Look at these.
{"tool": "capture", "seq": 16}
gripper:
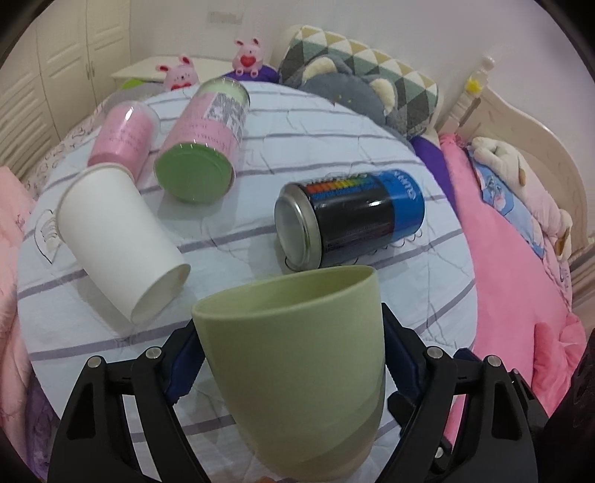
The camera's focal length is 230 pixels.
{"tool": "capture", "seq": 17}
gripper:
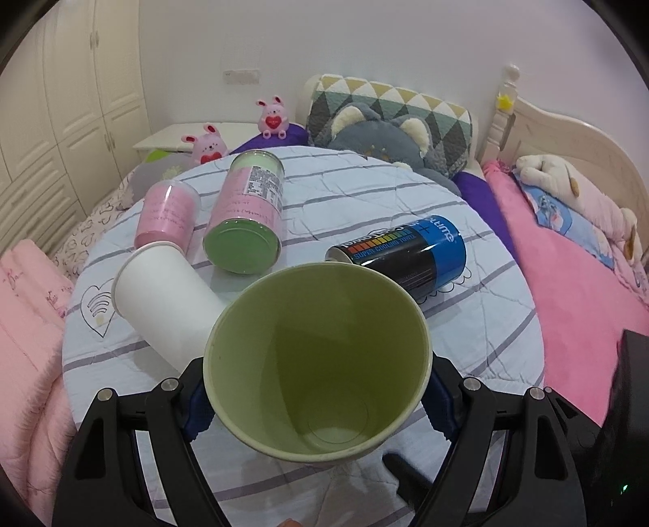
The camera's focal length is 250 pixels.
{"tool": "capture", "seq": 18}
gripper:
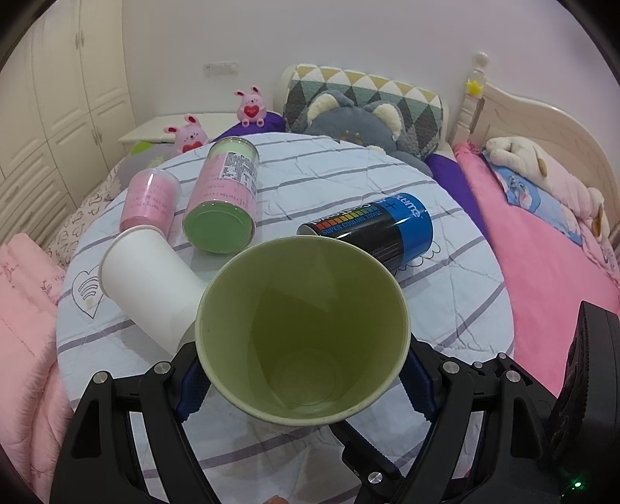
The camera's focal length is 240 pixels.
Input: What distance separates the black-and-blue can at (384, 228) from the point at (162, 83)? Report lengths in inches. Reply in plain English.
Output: A straight line from the black-and-blue can at (384, 228) to the point at (162, 83) would be 70.5 in long.
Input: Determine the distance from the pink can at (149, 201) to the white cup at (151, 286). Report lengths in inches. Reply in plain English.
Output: The actual distance between the pink can at (149, 201) and the white cup at (151, 286) is close to 4.4 in.
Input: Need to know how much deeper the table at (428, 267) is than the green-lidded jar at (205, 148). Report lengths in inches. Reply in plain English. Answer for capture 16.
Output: From the camera, the table at (428, 267) is more distant than the green-lidded jar at (205, 148) by 2.6 in.
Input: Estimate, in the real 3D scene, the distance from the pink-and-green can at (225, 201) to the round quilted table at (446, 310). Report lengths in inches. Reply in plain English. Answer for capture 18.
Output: The actual distance between the pink-and-green can at (225, 201) and the round quilted table at (446, 310) is close to 8.5 in.
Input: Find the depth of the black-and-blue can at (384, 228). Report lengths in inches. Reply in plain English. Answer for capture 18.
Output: The z-distance from the camera to the black-and-blue can at (384, 228) is 6.7 in.
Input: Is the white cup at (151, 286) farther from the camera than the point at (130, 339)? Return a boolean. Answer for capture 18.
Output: false
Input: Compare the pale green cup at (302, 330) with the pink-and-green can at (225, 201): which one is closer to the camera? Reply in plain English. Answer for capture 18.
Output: For the pale green cup at (302, 330) versus the pink-and-green can at (225, 201), closer to the camera is the pale green cup.
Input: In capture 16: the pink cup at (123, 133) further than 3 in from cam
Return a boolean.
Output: true
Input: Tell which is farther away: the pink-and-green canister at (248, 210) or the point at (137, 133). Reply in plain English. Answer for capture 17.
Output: For the pink-and-green canister at (248, 210) versus the point at (137, 133), the deeper object is the point at (137, 133).
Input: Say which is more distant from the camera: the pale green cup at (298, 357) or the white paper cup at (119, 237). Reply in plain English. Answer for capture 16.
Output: Of the pale green cup at (298, 357) and the white paper cup at (119, 237), the more remote from the camera is the white paper cup.
